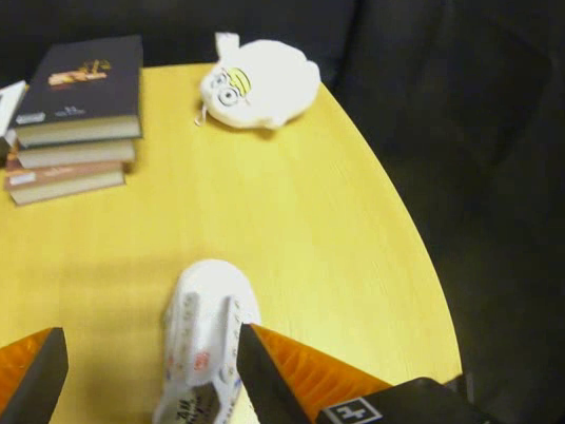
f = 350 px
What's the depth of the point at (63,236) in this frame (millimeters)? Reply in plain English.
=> The point at (63,236) sits about 355 millimeters away.
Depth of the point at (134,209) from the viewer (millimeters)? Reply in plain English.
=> The depth is 400 millimeters.
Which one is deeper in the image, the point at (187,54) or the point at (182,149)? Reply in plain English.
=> The point at (187,54), I'd say.
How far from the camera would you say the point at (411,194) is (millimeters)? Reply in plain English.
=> The depth is 955 millimeters.
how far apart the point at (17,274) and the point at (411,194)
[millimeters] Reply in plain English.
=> About 949 millimeters apart.
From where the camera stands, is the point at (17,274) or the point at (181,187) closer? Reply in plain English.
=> The point at (17,274) is in front.
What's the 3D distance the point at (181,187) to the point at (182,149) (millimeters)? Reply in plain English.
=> ~81 millimeters
